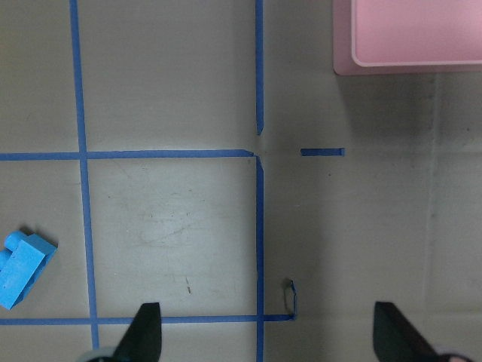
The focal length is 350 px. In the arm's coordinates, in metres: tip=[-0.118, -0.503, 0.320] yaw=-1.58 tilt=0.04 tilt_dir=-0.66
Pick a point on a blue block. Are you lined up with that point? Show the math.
Blue block: pixel (25, 256)
Going straight down, the gripper lands at: (248, 205)
Gap right in the picture ≈ -0.293 m
Gap up in the picture ≈ -0.057 m
Picture right, in the arm's axes = (cos(yaw), sin(yaw)) = (cos(-1.58), sin(-1.58)) = (-0.009, -1.000)
Picture up, in the arm's axes = (-sin(yaw), cos(yaw)) = (1.000, -0.009)
Move = gap right × picture right + gap up × picture up = -0.293 × (-0.009, -1.000) + (-0.057) × (1.000, -0.009) = (-0.054, 0.294) m
New position = tip + move = (-0.118, -0.503) + (-0.054, 0.294) = (-0.172, -0.209) m
Length of the move = √((-0.054)² + 0.294²) = 0.299 m
Lined up (within 0.02 m)? 0.299 ≥ 0.02, so no
